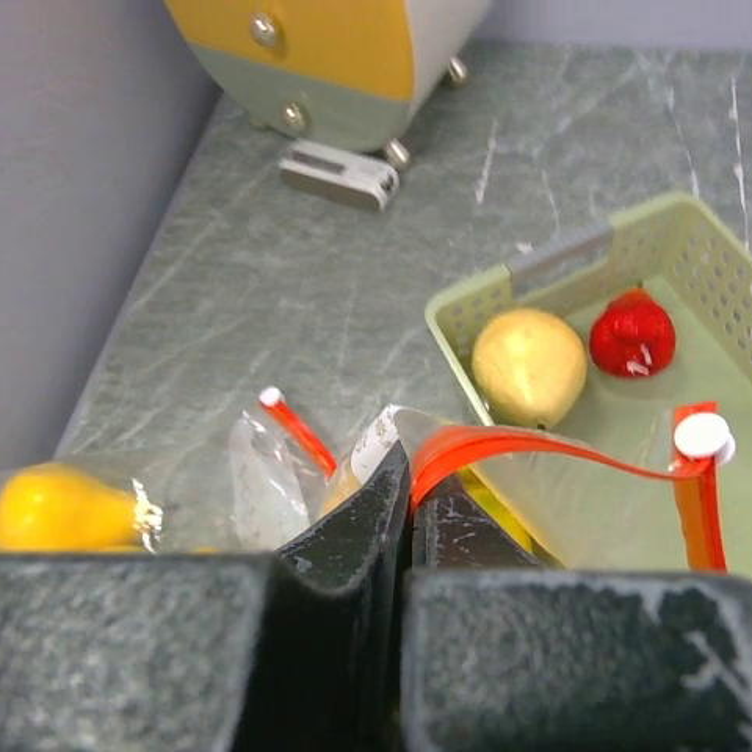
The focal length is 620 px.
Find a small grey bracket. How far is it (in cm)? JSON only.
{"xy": [332, 171], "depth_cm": 53.0}
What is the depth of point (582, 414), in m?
0.44
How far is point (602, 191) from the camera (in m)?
0.54
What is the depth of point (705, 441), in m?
0.18
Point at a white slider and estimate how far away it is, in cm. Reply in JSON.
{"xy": [701, 437], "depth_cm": 18.0}
